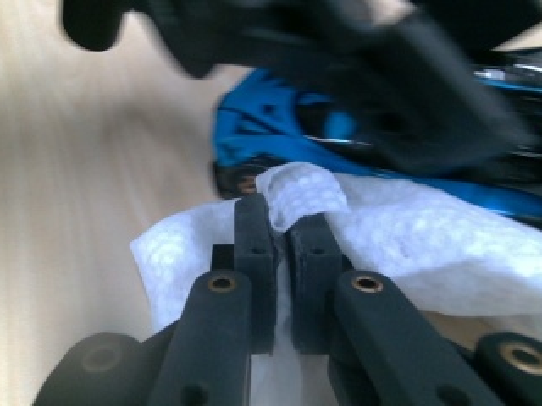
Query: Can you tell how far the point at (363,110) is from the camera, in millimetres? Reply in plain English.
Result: The camera sees the point at (363,110) at a depth of 76 mm.
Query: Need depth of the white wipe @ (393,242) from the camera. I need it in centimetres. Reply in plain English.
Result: Looking through the camera, the white wipe @ (393,242) is about 8.1 cm away.
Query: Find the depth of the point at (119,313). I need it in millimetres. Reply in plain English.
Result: The estimated depth of the point at (119,313) from the camera is 114 mm.
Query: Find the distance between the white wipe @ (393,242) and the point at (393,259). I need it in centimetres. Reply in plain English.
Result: The Euclidean distance from the white wipe @ (393,242) to the point at (393,259) measures 0.4 cm.
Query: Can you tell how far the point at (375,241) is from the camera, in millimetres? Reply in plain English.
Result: The point at (375,241) appears at a camera distance of 82 mm.
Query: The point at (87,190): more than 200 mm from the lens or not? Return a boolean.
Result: false
